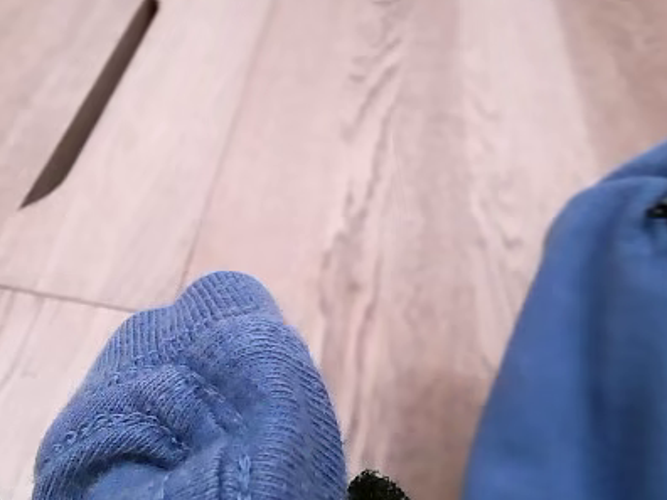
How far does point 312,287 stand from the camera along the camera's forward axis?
273mm

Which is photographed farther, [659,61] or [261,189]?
[659,61]

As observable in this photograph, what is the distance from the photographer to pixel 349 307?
0.268m

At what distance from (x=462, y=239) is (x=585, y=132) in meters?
0.130

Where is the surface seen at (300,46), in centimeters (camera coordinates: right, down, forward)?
(-2.3, -13.5, 39.9)

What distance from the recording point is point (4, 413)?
21.2 centimetres

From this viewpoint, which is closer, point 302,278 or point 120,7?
point 302,278

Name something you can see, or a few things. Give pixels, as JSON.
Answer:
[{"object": "T-shirt", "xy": [201, 468]}]

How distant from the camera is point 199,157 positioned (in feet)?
1.048

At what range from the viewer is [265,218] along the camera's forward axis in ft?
0.973

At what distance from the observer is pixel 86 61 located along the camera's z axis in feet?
1.184

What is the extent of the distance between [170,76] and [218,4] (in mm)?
92

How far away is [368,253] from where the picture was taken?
291 millimetres

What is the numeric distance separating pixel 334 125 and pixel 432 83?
8.1 centimetres

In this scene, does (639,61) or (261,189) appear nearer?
(261,189)

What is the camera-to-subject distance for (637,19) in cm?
47.2

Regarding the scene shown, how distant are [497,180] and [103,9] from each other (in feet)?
0.938

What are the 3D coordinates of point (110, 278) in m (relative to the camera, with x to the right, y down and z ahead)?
(-0.103, 0.013, 0.260)
